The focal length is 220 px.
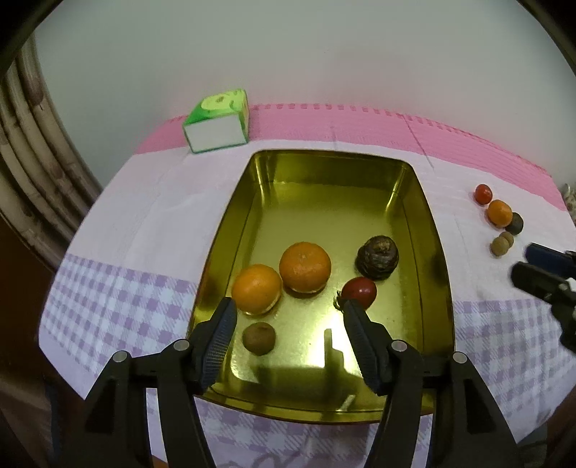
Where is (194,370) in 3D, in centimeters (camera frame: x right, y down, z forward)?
(-3.4, 4.6, 6.5)

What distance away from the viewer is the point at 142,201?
271 millimetres

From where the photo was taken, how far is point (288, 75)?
35.5 centimetres

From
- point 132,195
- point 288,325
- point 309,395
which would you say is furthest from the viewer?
point 132,195

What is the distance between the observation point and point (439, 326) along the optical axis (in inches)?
5.07

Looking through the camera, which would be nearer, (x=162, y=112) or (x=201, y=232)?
(x=201, y=232)

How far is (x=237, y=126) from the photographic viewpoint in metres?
0.300

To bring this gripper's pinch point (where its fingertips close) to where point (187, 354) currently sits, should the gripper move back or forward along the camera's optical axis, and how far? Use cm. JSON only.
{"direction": "back", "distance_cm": 6.1}

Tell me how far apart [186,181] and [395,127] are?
1.223 ft

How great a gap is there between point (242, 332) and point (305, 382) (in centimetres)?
6.5

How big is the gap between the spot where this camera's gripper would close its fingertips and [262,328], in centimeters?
4.2

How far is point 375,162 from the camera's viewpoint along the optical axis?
0.711ft

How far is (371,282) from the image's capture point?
0.533ft

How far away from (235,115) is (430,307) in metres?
0.339

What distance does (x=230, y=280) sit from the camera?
192 millimetres

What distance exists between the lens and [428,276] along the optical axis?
0.161m

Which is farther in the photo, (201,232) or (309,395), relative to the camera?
(201,232)

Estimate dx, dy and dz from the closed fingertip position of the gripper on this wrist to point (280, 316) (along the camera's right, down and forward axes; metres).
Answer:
(-0.007, 0.025, 0.044)

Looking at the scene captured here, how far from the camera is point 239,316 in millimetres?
176

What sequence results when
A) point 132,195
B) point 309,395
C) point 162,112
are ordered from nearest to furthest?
1. point 309,395
2. point 132,195
3. point 162,112

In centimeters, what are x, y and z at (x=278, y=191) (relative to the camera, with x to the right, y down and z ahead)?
(-1.2, -6.1, 25.3)

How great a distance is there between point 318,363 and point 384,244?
0.111 m

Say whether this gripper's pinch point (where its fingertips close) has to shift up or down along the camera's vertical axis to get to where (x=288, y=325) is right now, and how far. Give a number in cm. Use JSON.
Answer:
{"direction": "down", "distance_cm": 3.1}

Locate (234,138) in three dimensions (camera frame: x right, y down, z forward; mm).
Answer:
(-86, -166, 316)

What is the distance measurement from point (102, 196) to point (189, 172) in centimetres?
19.9

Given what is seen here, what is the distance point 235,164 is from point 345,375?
0.287 m

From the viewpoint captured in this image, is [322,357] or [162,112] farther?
[162,112]
